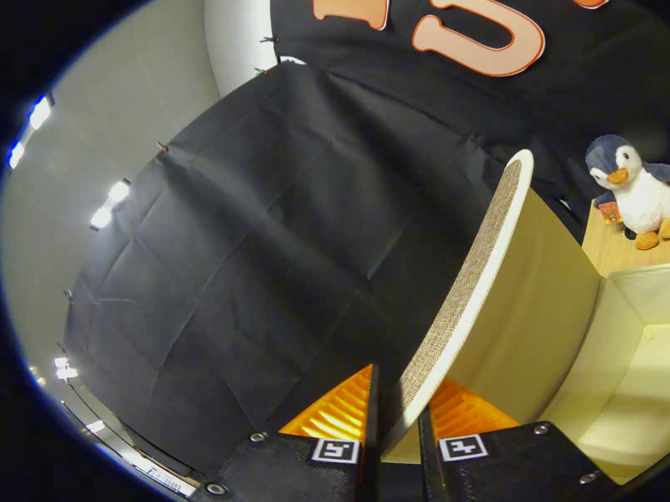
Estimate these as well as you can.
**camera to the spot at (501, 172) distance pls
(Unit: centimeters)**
It's 69.5 cm away.

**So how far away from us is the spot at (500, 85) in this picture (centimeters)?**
The depth is 48.4 cm.

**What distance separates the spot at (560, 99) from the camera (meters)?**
0.377 m.

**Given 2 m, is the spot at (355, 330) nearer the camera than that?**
yep

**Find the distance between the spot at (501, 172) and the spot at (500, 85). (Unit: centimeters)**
About 32.3 cm, straight-line.

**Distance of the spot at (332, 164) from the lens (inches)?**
Maybe 32.2 in.

